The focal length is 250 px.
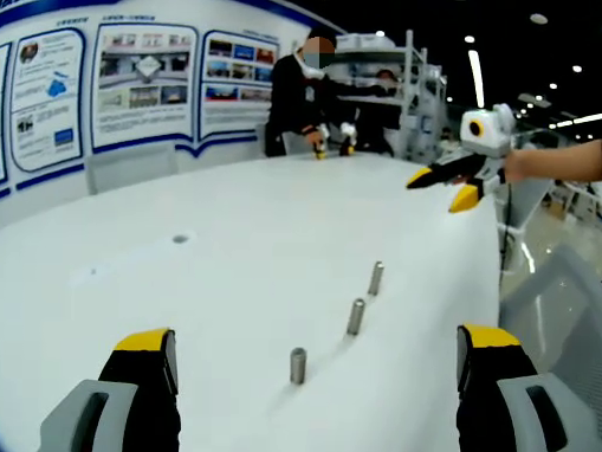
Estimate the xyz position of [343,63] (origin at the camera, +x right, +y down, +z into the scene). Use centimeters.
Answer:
(53.1, -209.2, 270.9)

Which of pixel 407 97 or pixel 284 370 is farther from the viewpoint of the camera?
pixel 407 97

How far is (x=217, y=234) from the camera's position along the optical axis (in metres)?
0.533

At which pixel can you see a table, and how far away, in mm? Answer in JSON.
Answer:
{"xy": [309, 208], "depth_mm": 704}

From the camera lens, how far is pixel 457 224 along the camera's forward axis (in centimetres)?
65.3

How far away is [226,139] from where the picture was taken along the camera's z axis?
2.374 m

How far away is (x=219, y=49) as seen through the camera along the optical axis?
1.871 metres

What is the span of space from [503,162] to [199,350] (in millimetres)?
489

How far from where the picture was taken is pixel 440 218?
0.686 metres

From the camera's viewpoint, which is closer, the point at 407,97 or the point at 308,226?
the point at 308,226

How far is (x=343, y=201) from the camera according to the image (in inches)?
30.28

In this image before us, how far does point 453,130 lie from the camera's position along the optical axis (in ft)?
13.133

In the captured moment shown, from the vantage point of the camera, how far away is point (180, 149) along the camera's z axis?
2.038 metres

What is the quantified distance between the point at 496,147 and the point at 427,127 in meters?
3.227

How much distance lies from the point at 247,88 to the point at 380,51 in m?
1.409

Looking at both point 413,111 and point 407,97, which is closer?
point 407,97

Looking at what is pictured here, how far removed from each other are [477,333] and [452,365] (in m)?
0.236

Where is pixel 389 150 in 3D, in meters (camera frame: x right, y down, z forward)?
(0.826, -0.699, 2.164)
